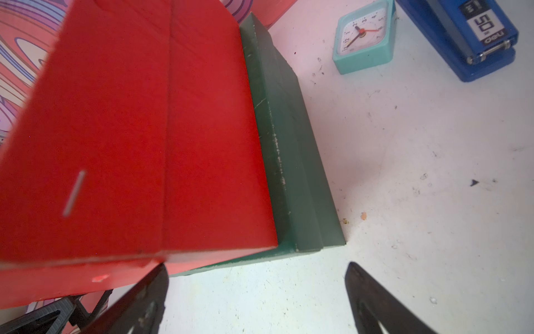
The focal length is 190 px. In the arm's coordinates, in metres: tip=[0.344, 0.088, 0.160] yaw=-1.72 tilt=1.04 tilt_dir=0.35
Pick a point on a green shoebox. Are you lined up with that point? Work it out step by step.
Green shoebox: pixel (306, 221)
Where the gripper would land if it went straight down: (345, 263)
Offset right in the image: about 0.006 m (as if seen from straight overhead; perspective puts the point's pixel left of the landing spot)
Offset up in the image: about 0.029 m
Image right, in the arm's axes = (cos(yaw), sin(yaw)) = (cos(-1.72), sin(-1.72)) = (-0.149, -0.989)
Image up, in the arm's axes = (-sin(yaw), cos(yaw)) = (0.989, -0.149)
Move = offset right * image right + offset up * image up = 0.006 * (-0.149, -0.989) + 0.029 * (0.989, -0.149) = (0.028, -0.010) m
New position = tip + move = (0.344, 0.088) + (0.028, -0.010) = (0.372, 0.078) m
Length of the move = sqrt(0.028^2 + (-0.010)^2) = 0.030 m
Lined up (within 0.02 m)? 0.030 >= 0.02, so no
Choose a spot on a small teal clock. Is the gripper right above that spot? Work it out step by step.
Small teal clock: pixel (364, 44)
Where the gripper would land if it went straight down: (345, 263)
Offset right in the image: about 0.068 m
Offset up in the image: about 0.221 m
Image right, in the arm's axes = (cos(yaw), sin(yaw)) = (cos(-1.72), sin(-1.72)) = (-0.149, -0.989)
Image up, in the arm's axes = (-sin(yaw), cos(yaw)) = (0.989, -0.149)
Move = offset right * image right + offset up * image up = 0.068 * (-0.149, -0.989) + 0.221 * (0.989, -0.149) = (0.208, -0.100) m
New position = tip + move = (0.344, 0.088) + (0.208, -0.100) = (0.552, -0.012) m
Length of the move = sqrt(0.208^2 + (-0.100)^2) = 0.231 m
Lined up (within 0.02 m)? 0.231 >= 0.02, so no
